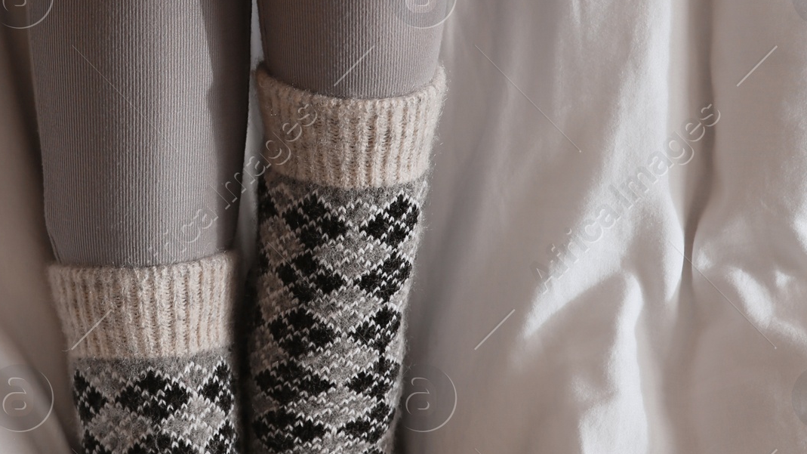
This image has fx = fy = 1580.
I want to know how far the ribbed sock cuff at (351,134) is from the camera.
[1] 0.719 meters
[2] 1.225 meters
[1] 0.719 meters
